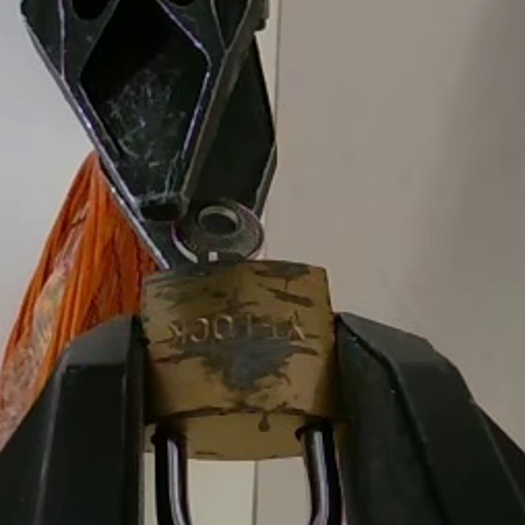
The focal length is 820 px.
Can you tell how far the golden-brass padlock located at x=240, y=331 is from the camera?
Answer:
Roughly 3.6 in
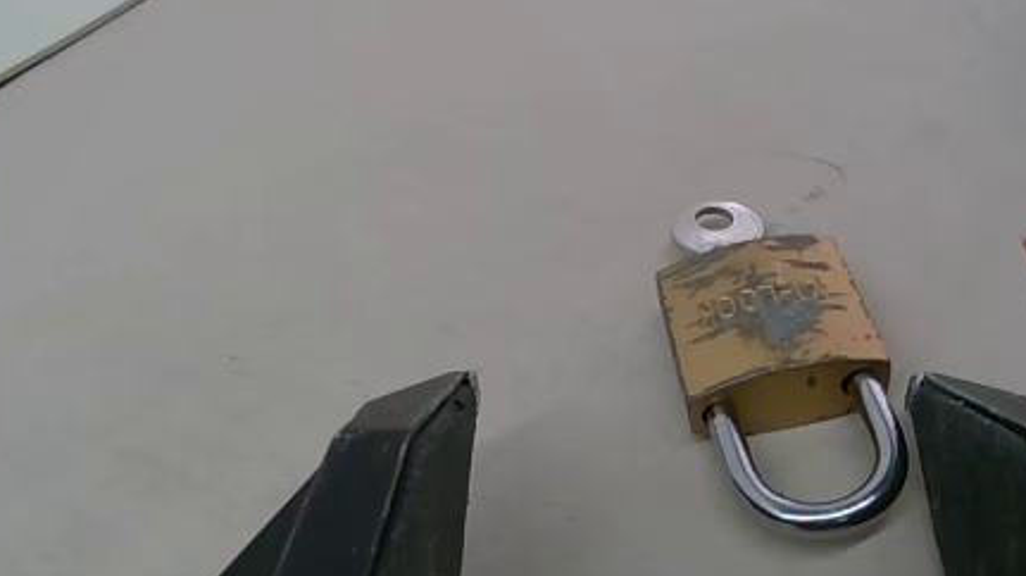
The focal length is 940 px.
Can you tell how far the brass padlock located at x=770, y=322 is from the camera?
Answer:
Roughly 4.4 in
